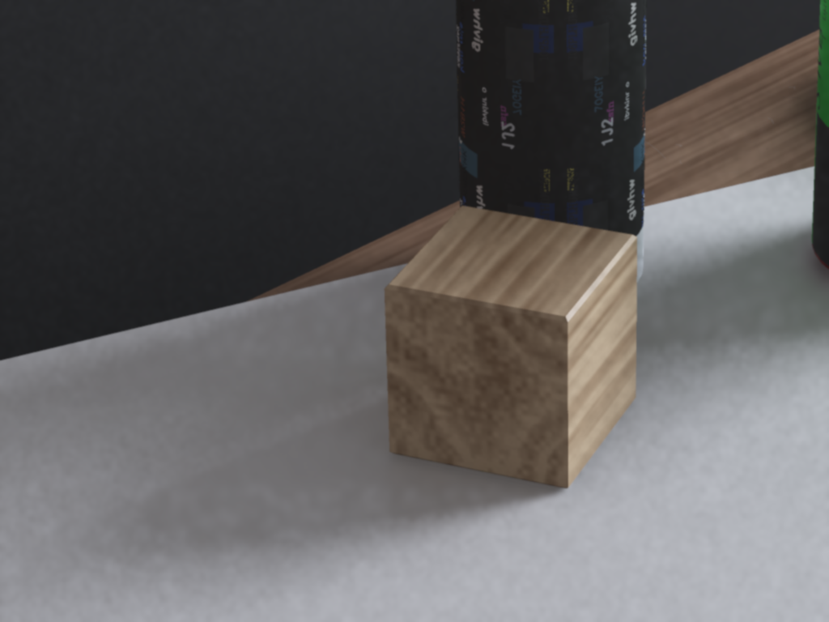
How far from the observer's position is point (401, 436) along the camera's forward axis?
2.750 feet

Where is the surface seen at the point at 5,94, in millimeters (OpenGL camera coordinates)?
(-160, 84, -1279)

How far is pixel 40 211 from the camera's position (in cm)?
131.3

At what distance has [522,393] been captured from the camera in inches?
32.16

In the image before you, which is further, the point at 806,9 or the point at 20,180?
the point at 806,9

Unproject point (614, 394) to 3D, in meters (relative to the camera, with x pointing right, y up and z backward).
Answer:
(0.052, -0.022, -0.847)

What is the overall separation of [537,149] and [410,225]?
0.08 m

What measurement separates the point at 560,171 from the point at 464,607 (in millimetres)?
157

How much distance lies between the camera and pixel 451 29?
145.8cm

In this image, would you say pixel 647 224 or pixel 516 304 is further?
pixel 647 224

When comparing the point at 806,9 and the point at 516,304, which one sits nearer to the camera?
the point at 516,304

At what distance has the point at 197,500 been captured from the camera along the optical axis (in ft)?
2.71

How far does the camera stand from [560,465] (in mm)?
822

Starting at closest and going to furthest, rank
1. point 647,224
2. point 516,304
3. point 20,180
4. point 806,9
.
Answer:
point 516,304 → point 647,224 → point 20,180 → point 806,9

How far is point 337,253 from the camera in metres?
1.45

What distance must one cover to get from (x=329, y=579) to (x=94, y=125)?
55.6 cm

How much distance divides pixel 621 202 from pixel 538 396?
0.343 ft

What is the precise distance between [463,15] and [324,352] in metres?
0.10

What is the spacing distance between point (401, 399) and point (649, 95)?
0.77 metres

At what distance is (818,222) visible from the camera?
0.92 m

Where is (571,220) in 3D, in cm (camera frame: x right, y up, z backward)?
(4.3, 2.5, -89.7)

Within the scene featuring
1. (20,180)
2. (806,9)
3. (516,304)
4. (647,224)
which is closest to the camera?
(516,304)

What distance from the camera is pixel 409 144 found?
4.797 ft
